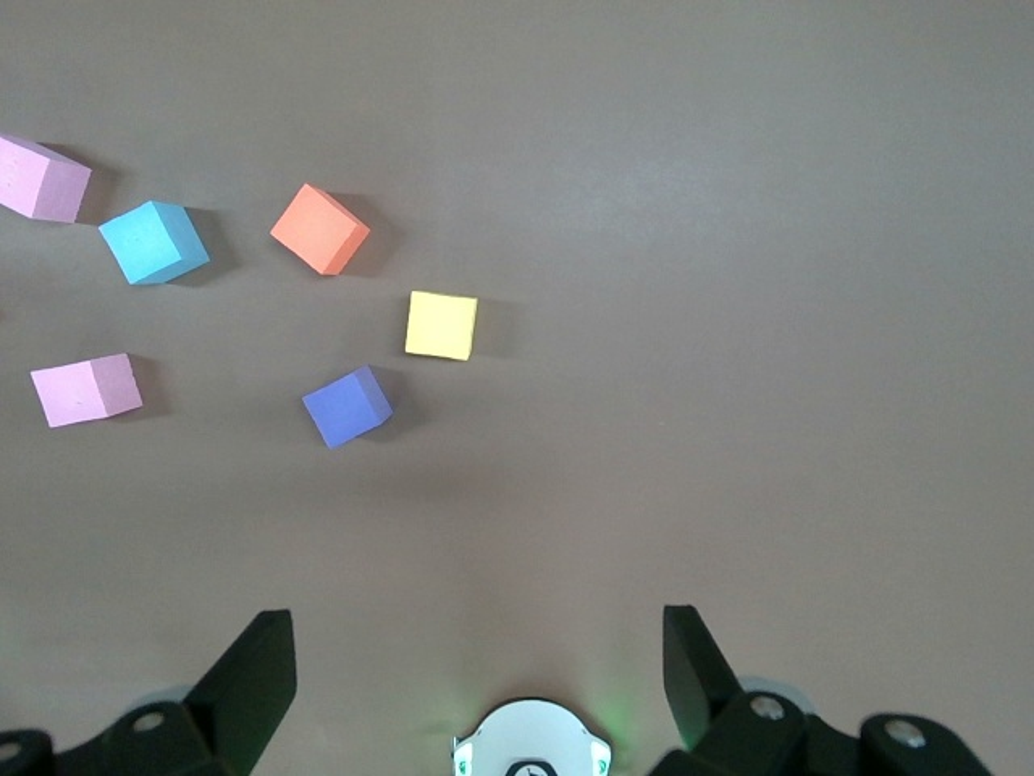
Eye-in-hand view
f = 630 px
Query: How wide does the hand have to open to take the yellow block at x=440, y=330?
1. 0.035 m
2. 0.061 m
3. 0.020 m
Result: 2. 0.061 m
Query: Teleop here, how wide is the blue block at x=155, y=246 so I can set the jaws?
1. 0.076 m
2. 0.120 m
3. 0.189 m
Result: 1. 0.076 m
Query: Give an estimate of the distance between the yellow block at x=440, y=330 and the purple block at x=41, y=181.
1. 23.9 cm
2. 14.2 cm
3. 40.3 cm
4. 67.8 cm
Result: 3. 40.3 cm
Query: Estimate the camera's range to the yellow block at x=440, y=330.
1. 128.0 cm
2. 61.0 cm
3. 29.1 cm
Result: 2. 61.0 cm
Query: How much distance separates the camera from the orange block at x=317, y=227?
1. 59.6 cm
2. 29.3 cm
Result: 1. 59.6 cm
